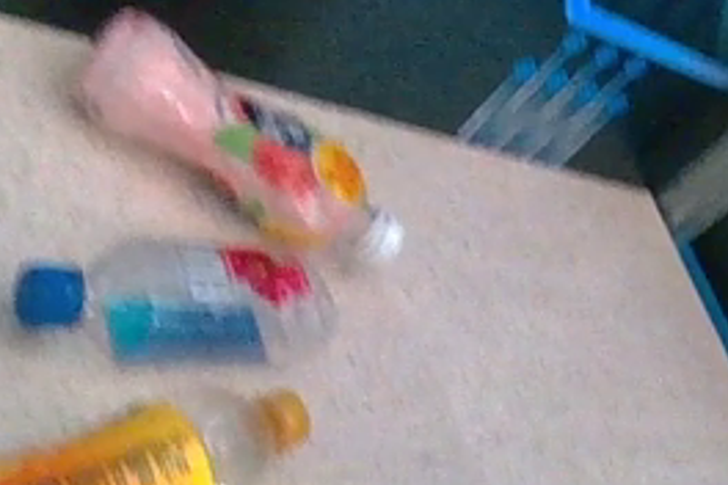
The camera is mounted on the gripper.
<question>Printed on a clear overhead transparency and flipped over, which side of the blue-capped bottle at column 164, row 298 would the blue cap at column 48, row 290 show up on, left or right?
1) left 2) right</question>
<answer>2</answer>
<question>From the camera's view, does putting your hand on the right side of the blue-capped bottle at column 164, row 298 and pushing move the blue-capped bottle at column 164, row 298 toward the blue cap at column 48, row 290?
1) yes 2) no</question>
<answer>1</answer>
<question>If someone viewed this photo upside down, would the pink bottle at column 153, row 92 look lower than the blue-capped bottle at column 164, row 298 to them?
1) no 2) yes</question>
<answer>2</answer>
